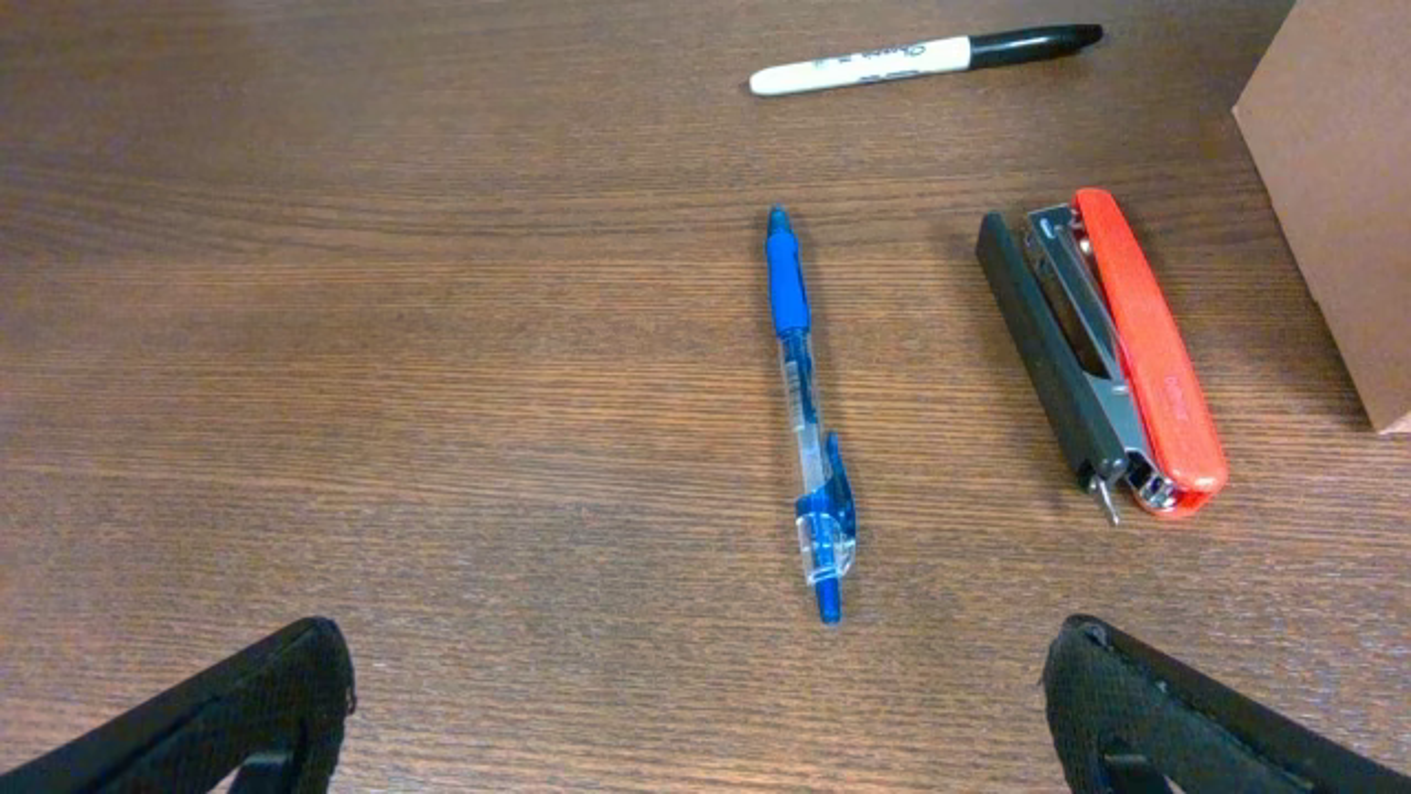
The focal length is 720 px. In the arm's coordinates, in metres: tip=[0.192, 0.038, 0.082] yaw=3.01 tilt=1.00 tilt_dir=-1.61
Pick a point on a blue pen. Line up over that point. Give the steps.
Blue pen: pixel (825, 517)
Where the gripper would land: (759, 732)
Error right in the image ≈ 0.020 m
Error up in the image ≈ 0.052 m
Image right, in the arm's axes = (cos(yaw), sin(yaw)) = (cos(3.01), sin(3.01)) = (-0.991, 0.131)
Image up, in the arm's axes = (-sin(yaw), cos(yaw)) = (-0.131, -0.991)
Move = error right * image right + error up * image up = 0.020 * (-0.991, 0.131) + 0.052 * (-0.131, -0.991) = (-0.027, -0.049) m
Target = tip + move = (0.192, 0.038) + (-0.027, -0.049) = (0.165, -0.011) m
Distance to move = sqrt((-0.027)^2 + (-0.049)^2) = 0.056 m
Already lined up (within 0.02 m)? 0.056 >= 0.02, so no
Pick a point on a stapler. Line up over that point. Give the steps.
Stapler: pixel (1074, 287)
Where the gripper would land: (759, 732)
Error right in the image ≈ 0.098 m
Error up in the image ≈ 0.115 m
Image right, in the arm's axes = (cos(yaw), sin(yaw)) = (cos(3.01), sin(3.01)) = (-0.991, 0.131)
Image up, in the arm's axes = (-sin(yaw), cos(yaw)) = (-0.131, -0.991)
Move = error right * image right + error up * image up = 0.098 * (-0.991, 0.131) + 0.115 * (-0.131, -0.991) = (-0.112, -0.101) m
Target = tip + move = (0.192, 0.038) + (-0.112, -0.101) = (0.080, -0.063) m
Distance to move = sqrt((-0.112)^2 + (-0.101)^2) = 0.151 m
Already lined up (within 0.02 m)? 0.151 >= 0.02, so no
